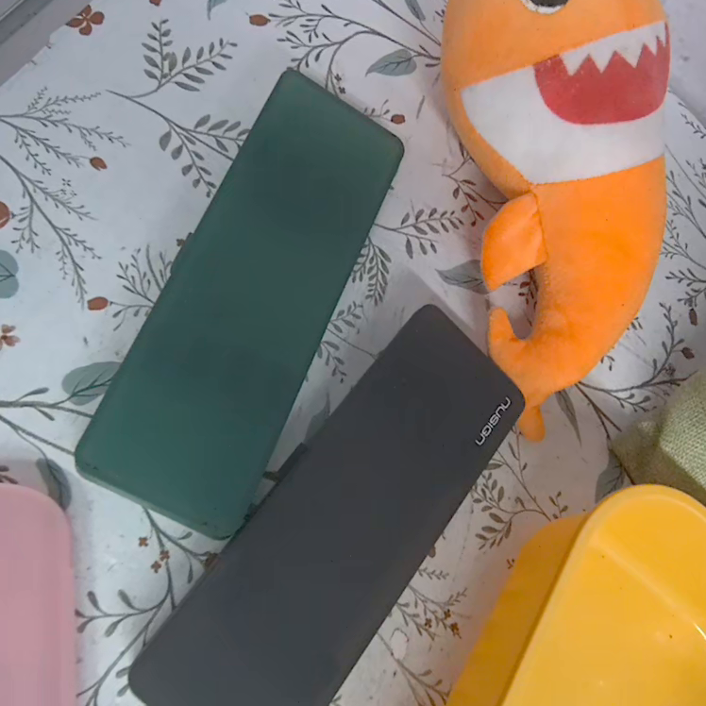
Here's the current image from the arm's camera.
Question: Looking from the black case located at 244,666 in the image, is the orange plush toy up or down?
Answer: Up

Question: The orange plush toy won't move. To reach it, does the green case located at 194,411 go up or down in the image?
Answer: Up

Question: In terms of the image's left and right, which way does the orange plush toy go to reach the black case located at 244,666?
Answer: Left

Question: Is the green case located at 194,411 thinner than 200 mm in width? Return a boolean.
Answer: True

